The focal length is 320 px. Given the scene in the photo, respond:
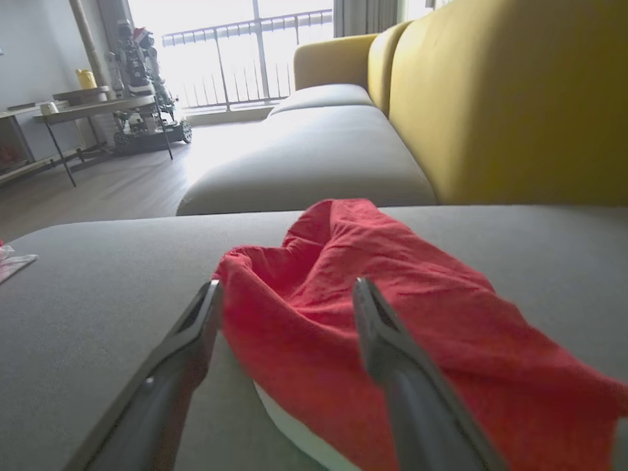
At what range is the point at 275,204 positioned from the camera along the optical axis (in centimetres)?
65.9

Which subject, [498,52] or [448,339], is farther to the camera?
[498,52]

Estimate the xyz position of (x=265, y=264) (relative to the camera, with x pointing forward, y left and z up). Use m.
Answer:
(0.281, 0.042, -0.026)

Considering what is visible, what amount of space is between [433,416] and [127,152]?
312.2cm

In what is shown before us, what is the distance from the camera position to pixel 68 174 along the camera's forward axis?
2.223 meters

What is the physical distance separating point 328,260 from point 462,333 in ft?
0.324

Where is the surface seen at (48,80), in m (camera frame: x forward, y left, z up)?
(2.375, 2.146, 1.262)

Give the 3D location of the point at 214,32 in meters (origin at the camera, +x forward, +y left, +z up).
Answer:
(3.094, 0.973, 2.011)

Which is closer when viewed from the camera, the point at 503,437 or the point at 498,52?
the point at 503,437

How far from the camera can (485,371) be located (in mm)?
171

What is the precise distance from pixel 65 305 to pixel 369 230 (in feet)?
1.018

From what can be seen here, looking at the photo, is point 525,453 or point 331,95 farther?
point 331,95

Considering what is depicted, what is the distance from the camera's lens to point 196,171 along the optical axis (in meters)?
1.978

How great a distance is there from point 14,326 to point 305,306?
0.296m

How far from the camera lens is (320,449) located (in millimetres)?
182

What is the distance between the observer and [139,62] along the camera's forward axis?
2.340m

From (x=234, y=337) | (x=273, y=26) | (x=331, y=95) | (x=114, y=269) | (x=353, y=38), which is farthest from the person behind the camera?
(x=273, y=26)

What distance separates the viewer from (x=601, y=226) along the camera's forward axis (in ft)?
1.292

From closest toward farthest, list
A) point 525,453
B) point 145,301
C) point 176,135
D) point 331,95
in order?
1. point 525,453
2. point 145,301
3. point 331,95
4. point 176,135

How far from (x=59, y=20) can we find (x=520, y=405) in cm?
372.0

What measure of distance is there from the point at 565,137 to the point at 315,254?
433 millimetres

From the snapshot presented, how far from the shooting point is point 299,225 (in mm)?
336

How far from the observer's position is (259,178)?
0.695 m
